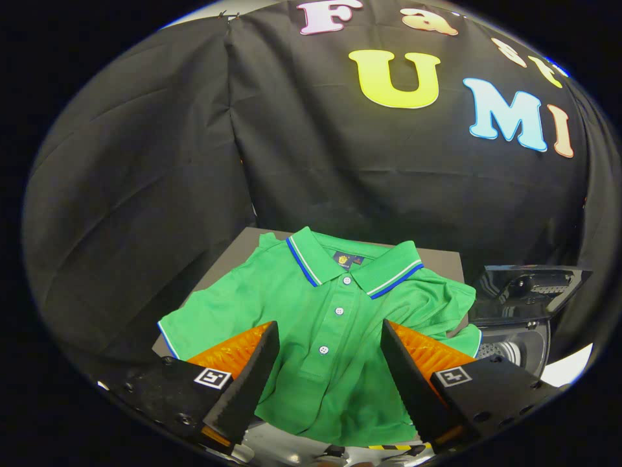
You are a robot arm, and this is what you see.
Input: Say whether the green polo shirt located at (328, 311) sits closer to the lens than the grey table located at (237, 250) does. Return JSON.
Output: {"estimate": true}
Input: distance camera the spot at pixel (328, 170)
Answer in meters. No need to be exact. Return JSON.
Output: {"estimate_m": 0.78}
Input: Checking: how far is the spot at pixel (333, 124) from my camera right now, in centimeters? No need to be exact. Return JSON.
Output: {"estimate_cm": 66}
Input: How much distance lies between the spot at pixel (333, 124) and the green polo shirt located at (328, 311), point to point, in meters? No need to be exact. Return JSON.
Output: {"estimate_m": 0.70}
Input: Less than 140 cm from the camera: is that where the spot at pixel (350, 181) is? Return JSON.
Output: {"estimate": true}
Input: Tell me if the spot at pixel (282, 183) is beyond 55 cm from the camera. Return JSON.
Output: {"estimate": true}
